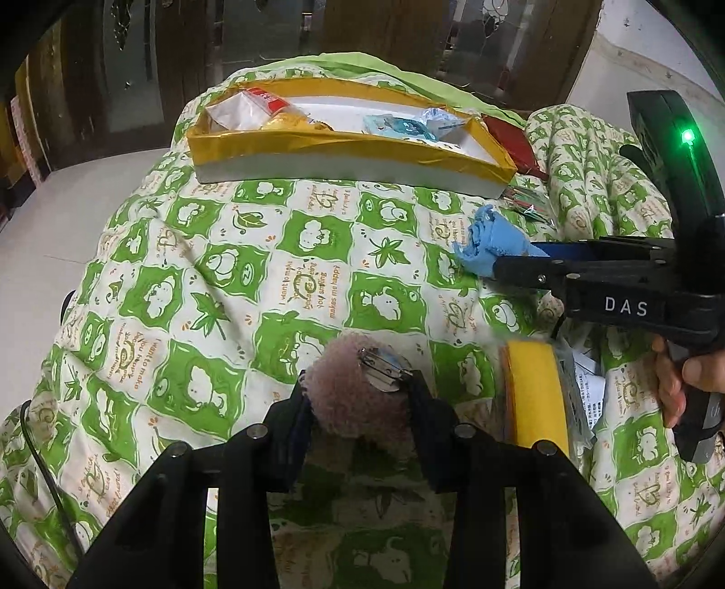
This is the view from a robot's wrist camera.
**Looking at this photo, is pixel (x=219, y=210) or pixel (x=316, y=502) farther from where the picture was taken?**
pixel (x=219, y=210)

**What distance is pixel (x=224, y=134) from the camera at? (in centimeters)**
15.2 centimeters

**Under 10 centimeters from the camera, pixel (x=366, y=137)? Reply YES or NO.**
NO

